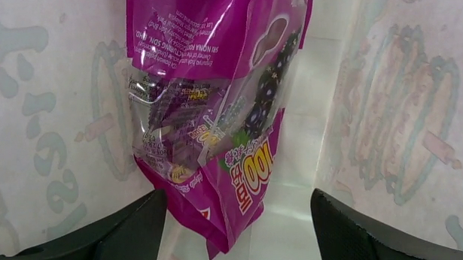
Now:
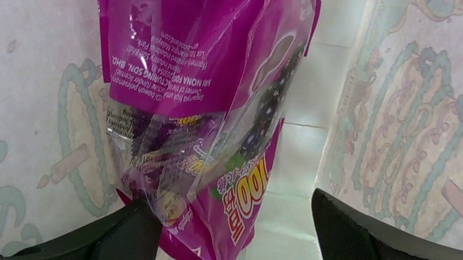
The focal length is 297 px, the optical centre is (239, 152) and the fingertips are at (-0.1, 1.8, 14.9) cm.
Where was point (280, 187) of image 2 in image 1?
[284, 176]
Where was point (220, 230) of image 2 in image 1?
[228, 194]
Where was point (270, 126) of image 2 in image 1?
[271, 108]
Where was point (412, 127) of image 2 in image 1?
[397, 97]
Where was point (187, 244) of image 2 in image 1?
[196, 205]
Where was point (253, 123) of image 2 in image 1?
[255, 102]
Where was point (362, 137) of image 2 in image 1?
[356, 119]
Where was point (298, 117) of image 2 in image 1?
[298, 108]
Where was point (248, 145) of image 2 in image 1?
[251, 124]
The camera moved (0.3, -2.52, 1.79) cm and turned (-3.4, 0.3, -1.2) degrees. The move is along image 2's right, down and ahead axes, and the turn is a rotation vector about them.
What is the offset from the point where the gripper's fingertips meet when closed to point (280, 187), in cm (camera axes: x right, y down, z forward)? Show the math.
Same point in image 1: (284, 176)
Lens distortion: small
Corrected for the turn = (284, 176) rotated by (3.4, -0.3, 1.2) degrees = (282, 159)
Parallax in y = 159 - 187 = -28 px
Pixels from centre = 159 - 152 = 7 px
Depth = (focal length · move down - pixels from centre · move ahead) / parallax = (297 · (-2.52) - 7 · 1.79) / (-28) = (-748.44 - 12.53) / (-28) = -760.97 / (-28) = 27.2 cm
Right of the camera = (x - centre x) · depth / focal length = (280 - 239) · 27.2 / 297 = 3.8 cm
Down from the camera = (y - centre y) · depth / focal length = (187 - 152) · 27.2 / 297 = 3.2 cm
Offset = (right, down, depth) - fingertips = (3.8, 3.2, 27.2) - (-0.1, 1.8, 14.9) = (3.9, 1.4, 12.3) cm
Would the fingertips close on that exact spot? no
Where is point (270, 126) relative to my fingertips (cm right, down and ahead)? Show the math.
Same point in image 1: (271, 108)
Lens distortion: small
Corrected for the turn = (271, 108) rotated by (3.4, -0.3, 1.2) degrees = (271, 91)
Parallax in y = 91 - 126 = -35 px
Pixels from centre = 91 - 152 = -61 px
Depth = (focal length · move down - pixels from centre · move ahead) / parallax = (297 · (-2.52) - (-61) · 1.79) / (-35) = (-748.44 - (-109.19)) / (-35) = -639.25 / (-35) = 18.3 cm
Right of the camera = (x - centre x) · depth / focal length = (270 - 239) · 18.3 / 297 = 1.9 cm
Down from the camera = (y - centre y) · depth / focal length = (126 - 152) · 18.3 / 297 = -1.6 cm
Offset = (right, down, depth) - fingertips = (1.9, -1.6, 18.3) - (-0.1, 1.8, 14.9) = (2.0, -3.4, 3.4) cm
Would the fingertips close on that exact spot? no
